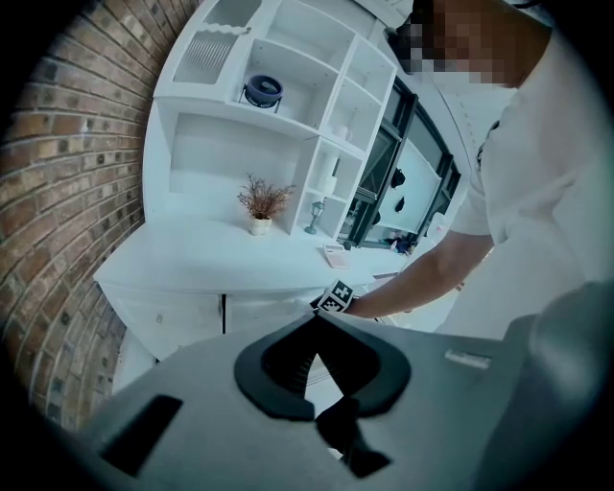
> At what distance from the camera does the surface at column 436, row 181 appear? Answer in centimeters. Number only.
206.0
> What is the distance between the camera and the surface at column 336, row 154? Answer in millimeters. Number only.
804
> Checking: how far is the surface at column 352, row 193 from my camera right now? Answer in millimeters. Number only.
772
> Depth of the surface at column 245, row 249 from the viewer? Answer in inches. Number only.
21.0
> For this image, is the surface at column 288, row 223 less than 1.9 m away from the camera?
yes
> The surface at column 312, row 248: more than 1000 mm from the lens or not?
no
